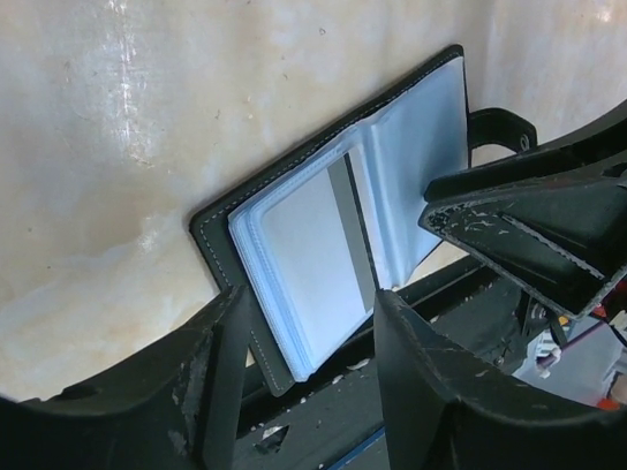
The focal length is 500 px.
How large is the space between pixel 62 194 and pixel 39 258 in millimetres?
20

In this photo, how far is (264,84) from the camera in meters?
0.173

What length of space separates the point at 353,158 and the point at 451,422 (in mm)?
150

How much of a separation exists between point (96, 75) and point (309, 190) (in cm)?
8.6

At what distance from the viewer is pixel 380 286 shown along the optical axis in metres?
0.248

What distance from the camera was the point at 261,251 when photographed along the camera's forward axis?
18.5 centimetres

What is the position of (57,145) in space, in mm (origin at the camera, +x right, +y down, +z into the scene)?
(-70, -24, 134)

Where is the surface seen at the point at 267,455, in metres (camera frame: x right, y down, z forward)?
(-0.023, 0.109, 0.244)

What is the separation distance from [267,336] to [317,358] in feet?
0.114

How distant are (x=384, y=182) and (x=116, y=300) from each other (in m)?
0.122

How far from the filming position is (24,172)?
0.131 m

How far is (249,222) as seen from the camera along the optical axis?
0.582 ft

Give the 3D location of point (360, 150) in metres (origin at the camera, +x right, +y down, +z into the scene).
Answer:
(0.019, -0.035, 0.206)

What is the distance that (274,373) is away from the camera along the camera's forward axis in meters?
0.219

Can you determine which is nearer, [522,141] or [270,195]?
[270,195]

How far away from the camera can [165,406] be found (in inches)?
2.59

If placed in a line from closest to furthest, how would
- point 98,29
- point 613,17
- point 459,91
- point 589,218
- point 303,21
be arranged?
point 98,29
point 303,21
point 589,218
point 459,91
point 613,17

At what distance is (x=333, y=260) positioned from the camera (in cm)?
21.7

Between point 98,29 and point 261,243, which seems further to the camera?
point 261,243

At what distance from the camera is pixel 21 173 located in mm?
130

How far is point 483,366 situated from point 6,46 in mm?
130

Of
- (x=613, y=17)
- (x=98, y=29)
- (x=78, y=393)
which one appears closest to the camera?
(x=78, y=393)

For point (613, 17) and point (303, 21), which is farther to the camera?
point (613, 17)
